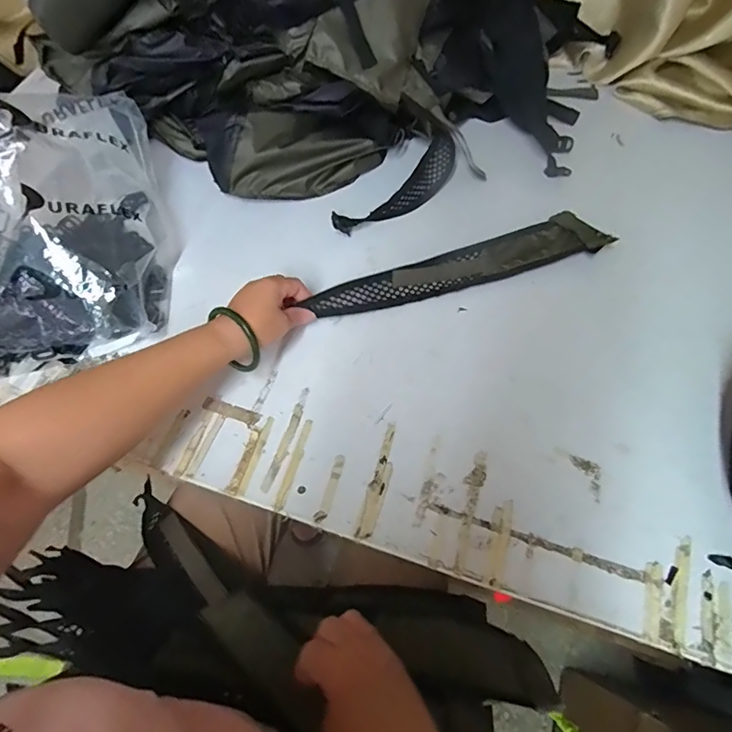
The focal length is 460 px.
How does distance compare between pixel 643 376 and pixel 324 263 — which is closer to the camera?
pixel 643 376

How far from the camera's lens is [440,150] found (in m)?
0.642

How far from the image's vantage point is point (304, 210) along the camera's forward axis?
2.078ft

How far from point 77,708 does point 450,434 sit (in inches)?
14.56

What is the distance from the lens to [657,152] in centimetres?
66.5

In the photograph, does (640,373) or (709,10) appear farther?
(709,10)

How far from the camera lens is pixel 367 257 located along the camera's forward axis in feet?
1.960

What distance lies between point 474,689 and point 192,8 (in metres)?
0.828

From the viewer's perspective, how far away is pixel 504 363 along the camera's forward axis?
52.8cm

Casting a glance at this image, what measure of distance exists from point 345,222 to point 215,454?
1.081ft

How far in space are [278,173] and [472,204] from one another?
27.1 cm

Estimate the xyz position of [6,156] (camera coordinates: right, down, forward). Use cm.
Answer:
(-39.7, -23.1, 50.4)

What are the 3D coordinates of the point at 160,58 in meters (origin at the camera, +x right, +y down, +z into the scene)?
(-0.258, -0.386, 0.573)

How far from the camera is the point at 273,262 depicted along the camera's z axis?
60.7 centimetres

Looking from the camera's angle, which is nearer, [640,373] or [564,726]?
[640,373]

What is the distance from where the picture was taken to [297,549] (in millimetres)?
949

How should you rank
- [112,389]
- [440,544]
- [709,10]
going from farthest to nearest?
[709,10] > [440,544] > [112,389]

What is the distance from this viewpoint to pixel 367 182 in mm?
660

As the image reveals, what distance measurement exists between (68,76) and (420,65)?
45.8cm

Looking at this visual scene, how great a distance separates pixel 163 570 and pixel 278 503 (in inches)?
5.81

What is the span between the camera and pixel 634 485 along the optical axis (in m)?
0.469

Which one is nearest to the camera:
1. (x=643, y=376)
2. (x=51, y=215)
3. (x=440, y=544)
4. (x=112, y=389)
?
(x=112, y=389)

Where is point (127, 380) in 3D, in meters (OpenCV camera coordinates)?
(-0.199, 0.012, 0.380)
